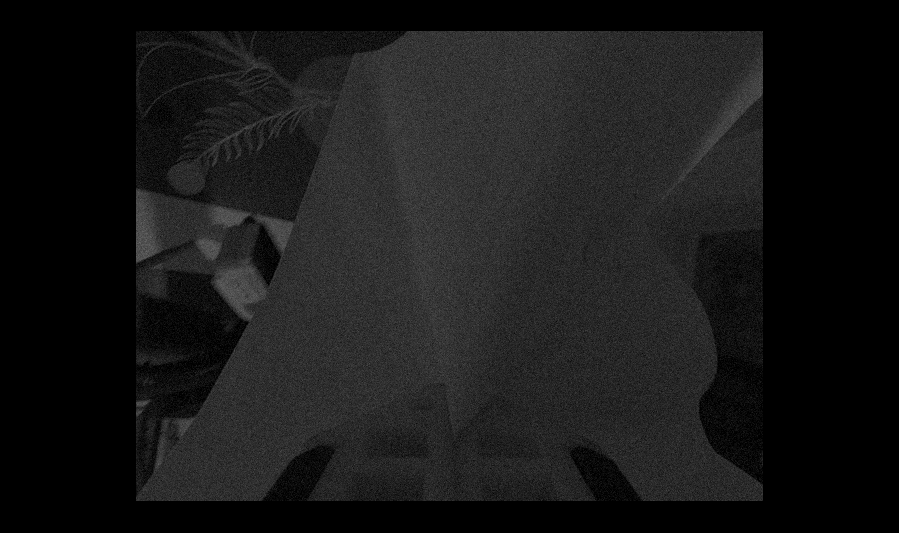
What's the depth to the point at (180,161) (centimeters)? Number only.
57.2
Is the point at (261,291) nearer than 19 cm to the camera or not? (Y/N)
N
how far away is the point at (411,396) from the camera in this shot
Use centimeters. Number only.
8.2
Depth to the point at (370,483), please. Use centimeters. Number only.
6.0
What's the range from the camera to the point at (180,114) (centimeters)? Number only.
55.1
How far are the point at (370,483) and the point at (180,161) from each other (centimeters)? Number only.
67.1
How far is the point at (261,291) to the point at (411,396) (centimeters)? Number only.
20.0
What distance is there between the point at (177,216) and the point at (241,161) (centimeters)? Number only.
12.9
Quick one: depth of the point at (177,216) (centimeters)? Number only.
59.6
